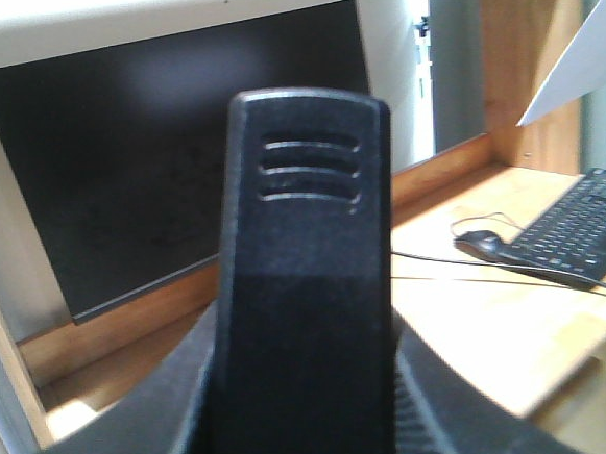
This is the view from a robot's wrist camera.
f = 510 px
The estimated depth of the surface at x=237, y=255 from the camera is 9.9cm.
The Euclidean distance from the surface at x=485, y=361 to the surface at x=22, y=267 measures 68.9cm.
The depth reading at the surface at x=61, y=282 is 62.2cm.
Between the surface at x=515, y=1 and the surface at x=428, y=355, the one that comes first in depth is the surface at x=428, y=355.
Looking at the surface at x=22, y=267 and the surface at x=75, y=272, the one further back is the surface at x=22, y=267.
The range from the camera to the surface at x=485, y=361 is 65.9cm.
